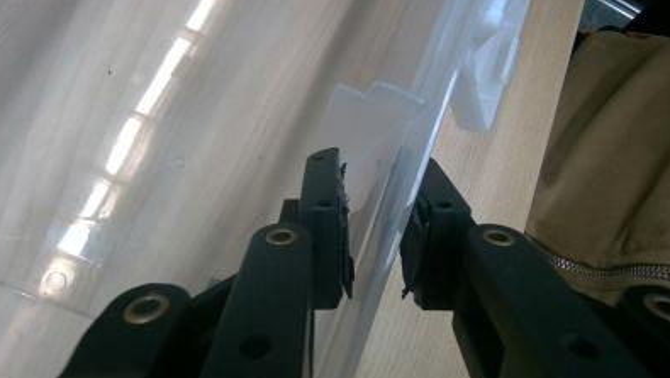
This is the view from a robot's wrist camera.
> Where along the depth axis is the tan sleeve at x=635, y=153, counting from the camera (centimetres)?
Roughly 22.0cm
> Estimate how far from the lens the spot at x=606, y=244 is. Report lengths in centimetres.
Roughly 20.7cm
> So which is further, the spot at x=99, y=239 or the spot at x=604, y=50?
The spot at x=604, y=50
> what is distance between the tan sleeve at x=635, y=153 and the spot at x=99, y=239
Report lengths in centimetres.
Roughly 29.3cm
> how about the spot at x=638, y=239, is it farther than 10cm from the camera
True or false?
True
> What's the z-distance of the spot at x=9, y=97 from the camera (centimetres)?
Roughly 16.1cm
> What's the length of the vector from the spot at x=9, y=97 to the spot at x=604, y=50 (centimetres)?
Roughly 38.2cm
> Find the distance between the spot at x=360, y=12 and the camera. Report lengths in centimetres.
Roughly 19.5cm
